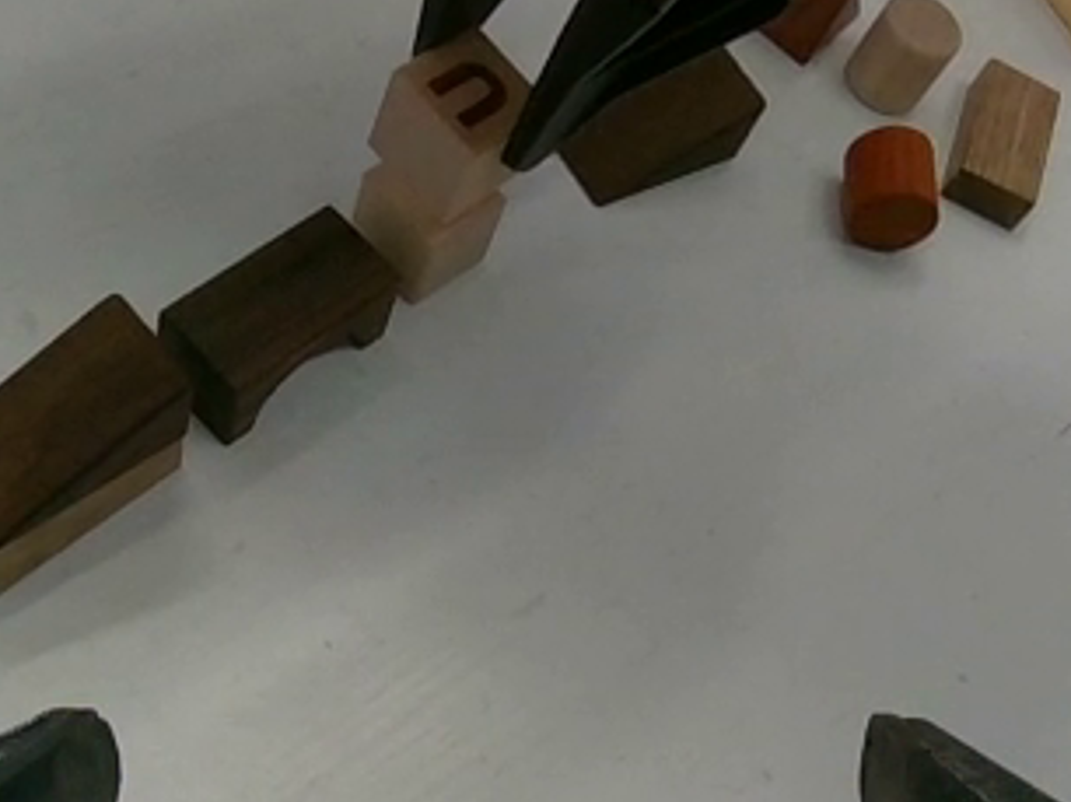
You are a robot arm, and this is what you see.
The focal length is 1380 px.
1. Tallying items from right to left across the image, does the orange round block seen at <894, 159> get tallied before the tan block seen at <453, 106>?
Yes
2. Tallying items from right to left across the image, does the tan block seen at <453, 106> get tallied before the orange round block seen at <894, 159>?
No
